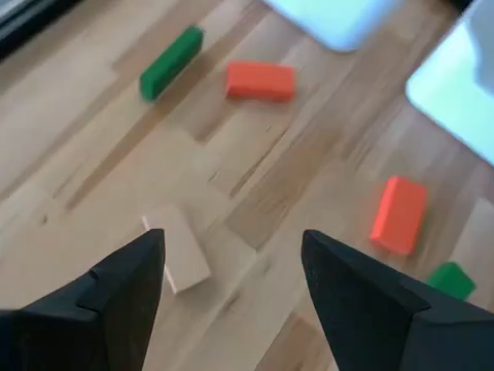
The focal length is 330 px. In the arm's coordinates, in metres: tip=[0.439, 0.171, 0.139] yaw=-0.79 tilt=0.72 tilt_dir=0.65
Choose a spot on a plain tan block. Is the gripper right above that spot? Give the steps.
Plain tan block: at (187, 271)
Where the gripper would land: (200, 285)
Error right in the picture ≈ -0.010 m
Error up in the picture ≈ 0.010 m
Picture right, in the arm's axes = (cos(yaw), sin(yaw)) = (cos(-0.79), sin(-0.79)) = (0.704, -0.710)
Picture up, in the arm's axes = (-sin(yaw), cos(yaw)) = (0.710, 0.704)
Move = error right · picture right + error up · picture up = -0.010 · (0.704, -0.710) + 0.010 · (0.710, 0.704) = (0.000, 0.014) m
New position = tip + move = (0.439, 0.171) + (0.000, 0.014) = (0.439, 0.185) m
Distance to move = √(0.000² + 0.014²) = 0.014 m
Lined up (within 0.02 m)? 0.014 < 0.02, so yes
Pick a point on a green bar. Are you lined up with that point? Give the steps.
Green bar: at (180, 53)
Where the gripper would land: (200, 285)
Error right in the picture ≈ -0.022 m
Error up in the picture ≈ 0.191 m
Picture right, in the arm's axes = (cos(yaw), sin(yaw)) = (cos(-0.79), sin(-0.79)) = (0.704, -0.710)
Picture up, in the arm's axes = (-sin(yaw), cos(yaw)) = (0.710, 0.704)
Move = error right · picture right + error up · picture up = -0.022 · (0.704, -0.710) + 0.191 · (0.710, 0.704) = (0.120, 0.150) m
New position = tip + move = (0.439, 0.171) + (0.120, 0.150) = (0.559, 0.321) m
Distance to move = √(0.120² + 0.150²) = 0.192 m
Lined up (within 0.02 m)? 0.192 ≥ 0.02, so no
